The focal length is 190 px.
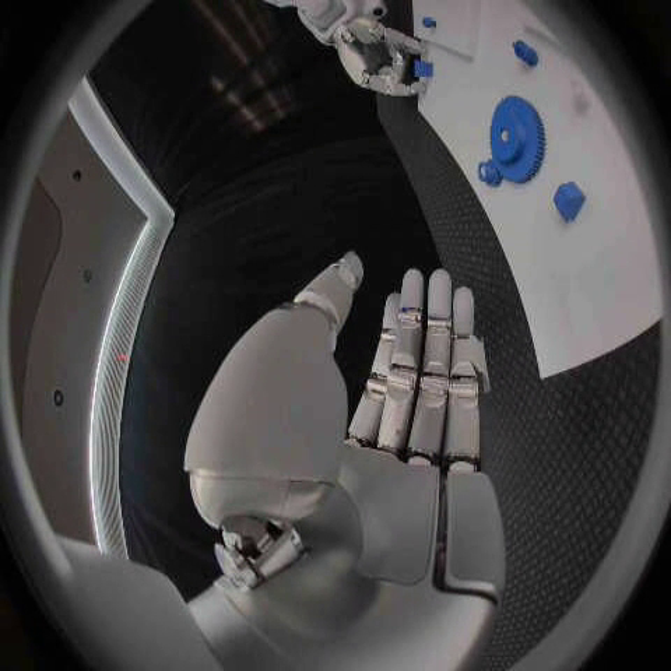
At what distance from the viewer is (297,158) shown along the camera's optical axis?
4.036ft

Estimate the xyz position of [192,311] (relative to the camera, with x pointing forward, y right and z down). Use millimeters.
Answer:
(934, -867, -118)

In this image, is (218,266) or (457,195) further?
(218,266)

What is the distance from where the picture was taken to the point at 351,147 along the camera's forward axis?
114.0cm

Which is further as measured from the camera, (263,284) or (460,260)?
(263,284)

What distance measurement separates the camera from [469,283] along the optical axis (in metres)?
0.225

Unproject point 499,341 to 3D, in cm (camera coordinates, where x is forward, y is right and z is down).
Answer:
(17.2, 18.3, 0.5)

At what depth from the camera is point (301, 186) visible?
1075mm

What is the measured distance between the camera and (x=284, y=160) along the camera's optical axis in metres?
1.264

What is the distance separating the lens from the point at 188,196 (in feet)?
4.496

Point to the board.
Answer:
[615,278]

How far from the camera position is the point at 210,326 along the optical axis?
2.827 feet

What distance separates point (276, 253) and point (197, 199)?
144.4 cm

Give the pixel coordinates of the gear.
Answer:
[515,139]

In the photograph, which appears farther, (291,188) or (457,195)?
(291,188)

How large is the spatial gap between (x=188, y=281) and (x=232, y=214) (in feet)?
1.636

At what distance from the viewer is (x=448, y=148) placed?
200 mm

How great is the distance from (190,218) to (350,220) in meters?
1.570

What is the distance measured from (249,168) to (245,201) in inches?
19.08
